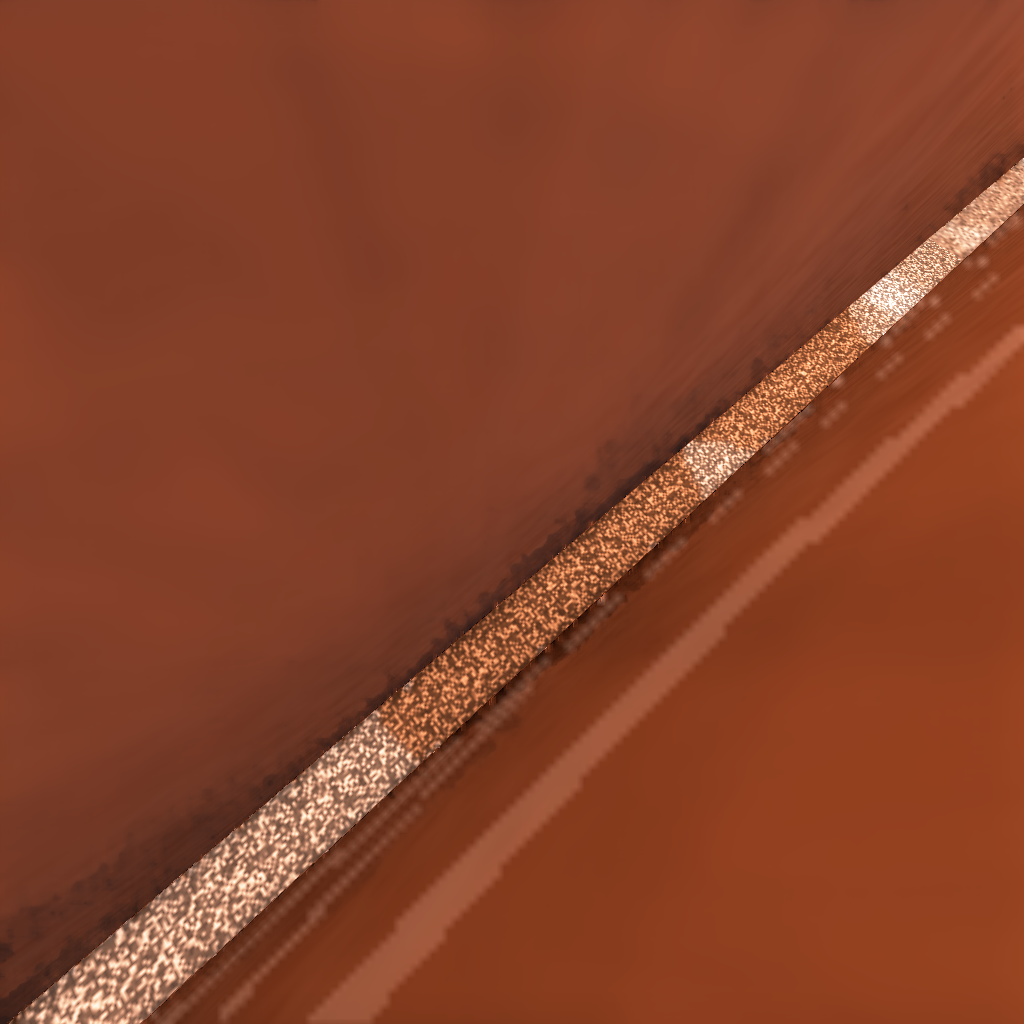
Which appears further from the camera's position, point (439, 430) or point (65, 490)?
point (439, 430)

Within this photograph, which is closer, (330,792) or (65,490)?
(65,490)

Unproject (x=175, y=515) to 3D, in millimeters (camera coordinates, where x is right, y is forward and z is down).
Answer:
(-68, 84, 1)

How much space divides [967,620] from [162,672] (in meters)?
0.208

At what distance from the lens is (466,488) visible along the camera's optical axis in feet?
0.614

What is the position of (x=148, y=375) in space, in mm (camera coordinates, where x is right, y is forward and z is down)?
(-53, 60, -20)

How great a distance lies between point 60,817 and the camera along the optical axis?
0.160 m

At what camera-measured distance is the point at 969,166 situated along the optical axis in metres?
0.562

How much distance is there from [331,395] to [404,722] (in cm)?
75.7

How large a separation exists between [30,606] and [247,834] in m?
0.820

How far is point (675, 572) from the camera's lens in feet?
1.316

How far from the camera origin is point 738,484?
659mm

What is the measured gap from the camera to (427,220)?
0.235 feet

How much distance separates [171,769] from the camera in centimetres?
20.7

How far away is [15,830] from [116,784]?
0.031 metres

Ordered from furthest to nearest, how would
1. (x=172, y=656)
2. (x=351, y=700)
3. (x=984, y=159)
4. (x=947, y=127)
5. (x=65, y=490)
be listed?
(x=984, y=159) → (x=351, y=700) → (x=947, y=127) → (x=172, y=656) → (x=65, y=490)

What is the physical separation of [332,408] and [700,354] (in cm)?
29.9

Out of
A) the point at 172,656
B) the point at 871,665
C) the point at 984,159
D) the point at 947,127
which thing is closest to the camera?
the point at 871,665

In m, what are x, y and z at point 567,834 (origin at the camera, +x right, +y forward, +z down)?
(0.018, 0.132, 0.103)

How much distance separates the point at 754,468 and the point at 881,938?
2.411 ft

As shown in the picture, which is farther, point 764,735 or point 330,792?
point 330,792

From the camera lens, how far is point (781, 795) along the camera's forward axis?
82mm

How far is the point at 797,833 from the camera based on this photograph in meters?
0.073
